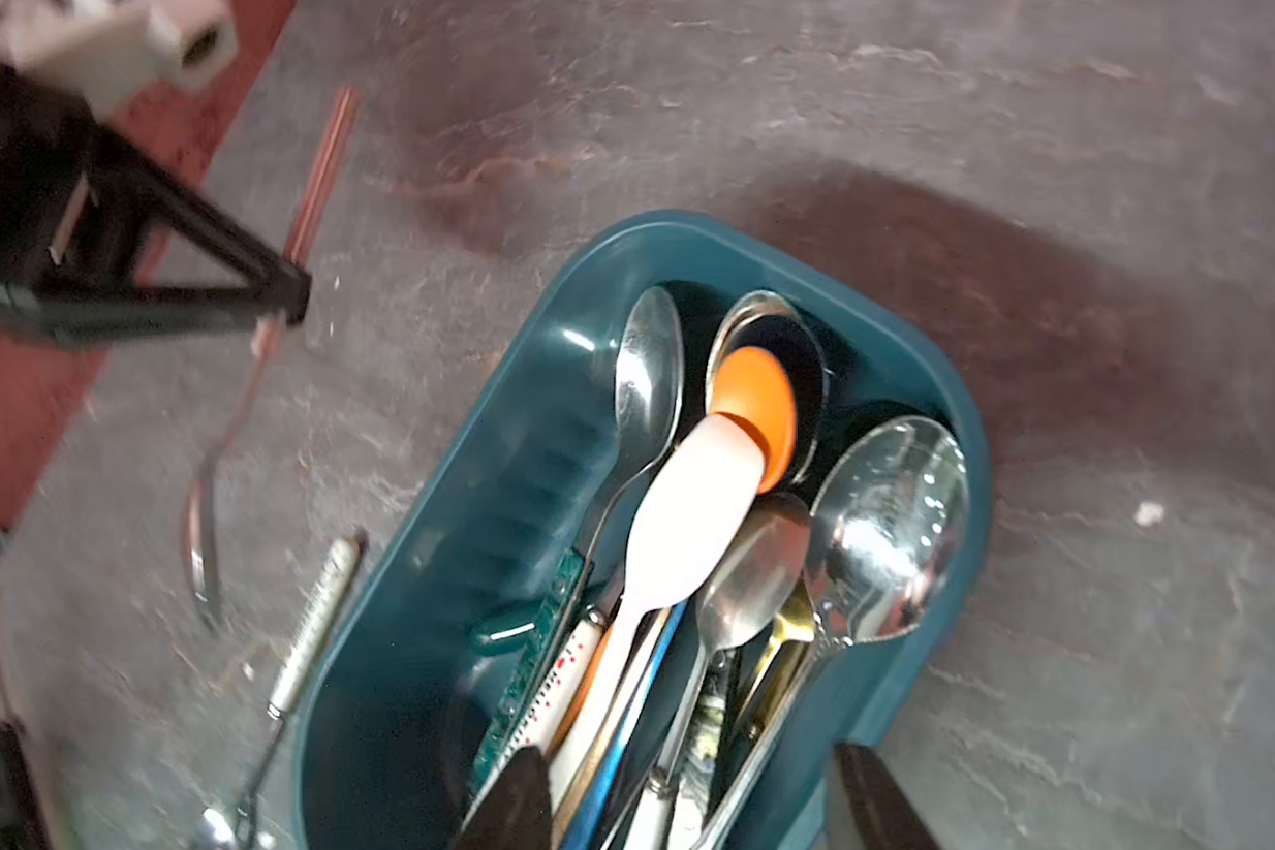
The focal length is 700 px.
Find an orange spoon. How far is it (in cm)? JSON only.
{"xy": [749, 382], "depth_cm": 22.0}
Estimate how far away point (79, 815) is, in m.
0.417
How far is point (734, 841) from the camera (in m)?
0.215
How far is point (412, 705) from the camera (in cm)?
28.3
